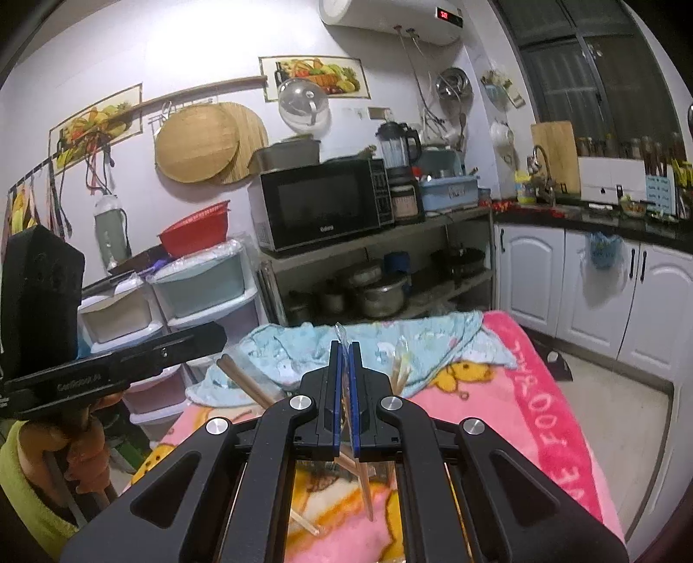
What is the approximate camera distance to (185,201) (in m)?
0.949

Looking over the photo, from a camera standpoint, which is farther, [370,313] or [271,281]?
[370,313]

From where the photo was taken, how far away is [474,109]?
4.232ft

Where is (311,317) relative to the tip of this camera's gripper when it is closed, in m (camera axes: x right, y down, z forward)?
(-0.144, 0.109, 1.024)

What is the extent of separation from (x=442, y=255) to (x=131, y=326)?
1513 mm

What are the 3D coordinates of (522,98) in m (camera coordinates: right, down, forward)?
(1.201, -1.255, 1.147)

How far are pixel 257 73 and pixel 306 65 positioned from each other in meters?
0.267

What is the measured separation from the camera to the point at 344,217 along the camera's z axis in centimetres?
89.0

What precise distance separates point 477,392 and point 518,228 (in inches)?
42.57

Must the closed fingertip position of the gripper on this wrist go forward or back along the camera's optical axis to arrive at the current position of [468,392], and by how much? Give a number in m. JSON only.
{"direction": "forward", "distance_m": 0.301}

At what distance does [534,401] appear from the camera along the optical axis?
0.344 m

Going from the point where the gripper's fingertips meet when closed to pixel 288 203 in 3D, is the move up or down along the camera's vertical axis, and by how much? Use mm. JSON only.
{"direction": "up", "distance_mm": 292}

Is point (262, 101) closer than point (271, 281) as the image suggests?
No

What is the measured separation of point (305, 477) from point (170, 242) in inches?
30.62

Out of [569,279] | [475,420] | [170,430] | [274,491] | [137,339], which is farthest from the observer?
[569,279]

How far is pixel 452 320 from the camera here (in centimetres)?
67.1

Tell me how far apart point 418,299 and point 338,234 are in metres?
0.515

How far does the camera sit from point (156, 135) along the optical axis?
0.808 meters

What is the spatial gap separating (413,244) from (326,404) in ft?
4.948

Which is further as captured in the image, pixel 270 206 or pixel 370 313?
pixel 370 313

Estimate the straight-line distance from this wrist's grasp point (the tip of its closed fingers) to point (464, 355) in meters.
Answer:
0.492

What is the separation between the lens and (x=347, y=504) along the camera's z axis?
273 millimetres

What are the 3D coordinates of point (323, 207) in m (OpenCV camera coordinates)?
(-0.068, -0.255, 0.853)

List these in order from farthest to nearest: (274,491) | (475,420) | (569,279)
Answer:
(569,279) > (475,420) > (274,491)

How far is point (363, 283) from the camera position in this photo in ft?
3.596

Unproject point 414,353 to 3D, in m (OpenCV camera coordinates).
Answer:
(0.153, 0.149, 0.550)

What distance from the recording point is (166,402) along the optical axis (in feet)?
2.567
